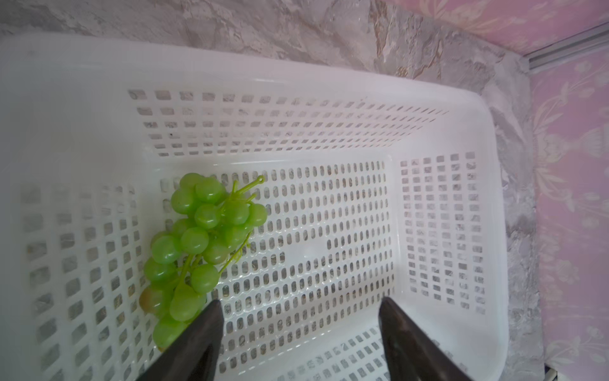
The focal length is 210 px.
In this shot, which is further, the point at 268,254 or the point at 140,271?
the point at 268,254

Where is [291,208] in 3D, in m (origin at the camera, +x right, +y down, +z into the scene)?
(-0.012, 0.021, 0.224)

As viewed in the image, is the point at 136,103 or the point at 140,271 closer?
the point at 136,103

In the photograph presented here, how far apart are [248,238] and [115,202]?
0.103 metres

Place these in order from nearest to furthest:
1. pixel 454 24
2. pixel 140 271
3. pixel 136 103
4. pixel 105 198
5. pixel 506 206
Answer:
pixel 136 103, pixel 105 198, pixel 140 271, pixel 454 24, pixel 506 206

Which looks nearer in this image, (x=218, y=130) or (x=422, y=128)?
(x=218, y=130)

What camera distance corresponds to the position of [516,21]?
0.387m

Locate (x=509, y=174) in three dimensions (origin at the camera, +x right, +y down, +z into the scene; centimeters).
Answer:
(42.5, -2.4, 43.6)

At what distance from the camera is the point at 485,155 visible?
0.692ft

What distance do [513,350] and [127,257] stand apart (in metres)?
0.681

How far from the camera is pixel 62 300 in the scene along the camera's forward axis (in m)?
0.094

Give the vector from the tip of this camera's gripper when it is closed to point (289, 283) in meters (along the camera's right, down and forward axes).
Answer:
(-0.014, 0.045, 0.131)

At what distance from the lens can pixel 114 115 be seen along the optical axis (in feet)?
0.351

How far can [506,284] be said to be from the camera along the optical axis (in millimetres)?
216

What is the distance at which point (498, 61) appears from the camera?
1.388 feet

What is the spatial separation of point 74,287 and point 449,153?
312mm

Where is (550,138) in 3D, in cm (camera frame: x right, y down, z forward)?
(60.4, -11.1, 51.7)

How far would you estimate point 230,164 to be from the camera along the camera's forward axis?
0.198m

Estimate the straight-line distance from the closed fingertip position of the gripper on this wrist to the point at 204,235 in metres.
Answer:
0.096

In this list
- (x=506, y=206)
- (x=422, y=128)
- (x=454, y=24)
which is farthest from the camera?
(x=506, y=206)

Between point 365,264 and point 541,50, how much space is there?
64.3cm

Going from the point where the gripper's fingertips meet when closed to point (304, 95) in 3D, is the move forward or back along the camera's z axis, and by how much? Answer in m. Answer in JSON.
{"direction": "forward", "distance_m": 0.036}

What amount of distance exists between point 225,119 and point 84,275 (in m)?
0.107

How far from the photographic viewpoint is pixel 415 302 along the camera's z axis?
28.6 cm

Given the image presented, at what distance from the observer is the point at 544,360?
1.647 ft

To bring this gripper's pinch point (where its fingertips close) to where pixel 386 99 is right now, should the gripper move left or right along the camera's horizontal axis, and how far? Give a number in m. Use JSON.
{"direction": "right", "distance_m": 0.061}

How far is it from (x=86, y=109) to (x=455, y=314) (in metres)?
0.354
